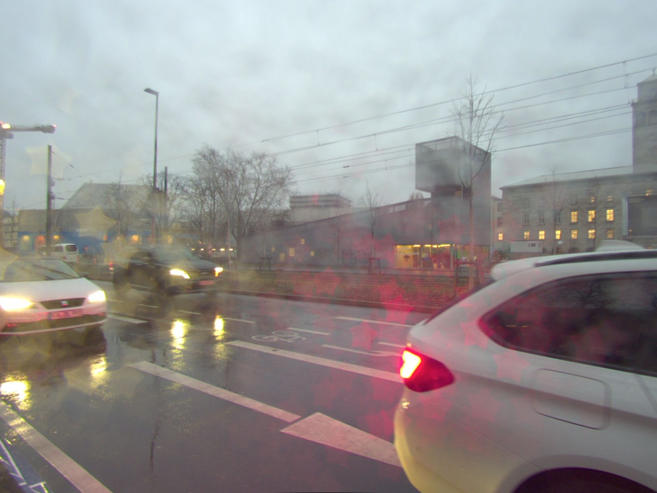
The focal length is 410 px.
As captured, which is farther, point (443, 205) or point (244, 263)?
point (244, 263)

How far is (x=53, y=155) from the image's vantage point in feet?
110

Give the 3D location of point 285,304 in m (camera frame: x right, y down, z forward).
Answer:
(-1.21, 1.57, 11.45)

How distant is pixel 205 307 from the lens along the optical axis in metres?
12.8

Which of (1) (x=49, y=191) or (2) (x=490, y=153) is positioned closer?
(2) (x=490, y=153)

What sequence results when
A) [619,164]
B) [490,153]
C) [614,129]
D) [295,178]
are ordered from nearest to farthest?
[614,129] → [619,164] → [490,153] → [295,178]

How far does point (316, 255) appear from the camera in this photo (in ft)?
181

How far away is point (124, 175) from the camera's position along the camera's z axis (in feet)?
77.5

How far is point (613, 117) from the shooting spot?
66.2 inches

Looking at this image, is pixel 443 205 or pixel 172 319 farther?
pixel 443 205

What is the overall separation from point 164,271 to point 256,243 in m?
51.9

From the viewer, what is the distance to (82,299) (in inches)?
291

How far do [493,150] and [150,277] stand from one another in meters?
10.7

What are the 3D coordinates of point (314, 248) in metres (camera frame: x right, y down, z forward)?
(-1.91, 0.33, 55.28)

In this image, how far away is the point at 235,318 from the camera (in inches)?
681

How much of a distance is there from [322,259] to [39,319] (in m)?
47.5

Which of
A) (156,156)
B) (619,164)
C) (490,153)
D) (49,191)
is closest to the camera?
(619,164)

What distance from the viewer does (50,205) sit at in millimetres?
29471

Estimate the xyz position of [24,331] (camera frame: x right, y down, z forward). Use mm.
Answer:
(-4978, 1353, 6709)

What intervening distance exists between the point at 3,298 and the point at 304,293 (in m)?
7.56

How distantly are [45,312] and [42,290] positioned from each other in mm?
443

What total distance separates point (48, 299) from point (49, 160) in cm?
3270

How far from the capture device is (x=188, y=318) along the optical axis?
12448 mm
